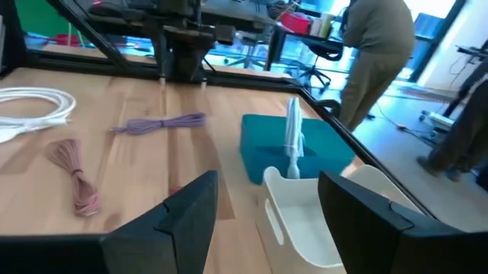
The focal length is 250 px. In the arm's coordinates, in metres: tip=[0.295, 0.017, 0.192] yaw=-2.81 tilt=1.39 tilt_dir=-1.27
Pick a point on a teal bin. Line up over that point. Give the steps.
Teal bin: at (331, 160)
Spot straight below the gripper: below the image
Gap right in the image ≈ 0.151 m
Gap up in the image ≈ 0.243 m
Image right, in the arm's axes = (cos(yaw), sin(yaw)) = (cos(-2.81), sin(-2.81)) = (-0.946, -0.326)
Image up, in the arm's axes = (-sin(yaw), cos(yaw)) = (0.326, -0.946)
Move = gap right × image right + gap up × image up = 0.151 × (-0.946, -0.326) + 0.243 × (0.326, -0.946) = (-0.064, -0.279) m
Goal = tip + move = (0.295, 0.017) + (-0.064, -0.279) = (0.231, -0.262) m
Length of the move = √((-0.064)² + (-0.279)²) = 0.286 m
Lined up before the move (within 0.02 m)? 0.286 ≥ 0.02, so no
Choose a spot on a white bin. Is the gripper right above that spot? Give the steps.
White bin: at (300, 228)
Spot straight below the gripper: below the image
Gap right in the image ≈ 0.100 m
Gap up in the image ≈ 0.149 m
Image right, in the arm's axes = (cos(yaw), sin(yaw)) = (cos(-2.81), sin(-2.81)) = (-0.946, -0.326)
Image up, in the arm's axes = (-sin(yaw), cos(yaw)) = (0.326, -0.946)
Move = gap right × image right + gap up × image up = 0.100 × (-0.946, -0.326) + 0.149 × (0.326, -0.946) = (-0.046, -0.174) m
Goal = tip + move = (0.295, 0.017) + (-0.046, -0.174) = (0.249, -0.157) m
Length of the move = √((-0.046)² + (-0.174)²) = 0.180 m
Lined up (within 0.02 m)? 0.180 ≥ 0.02, so no
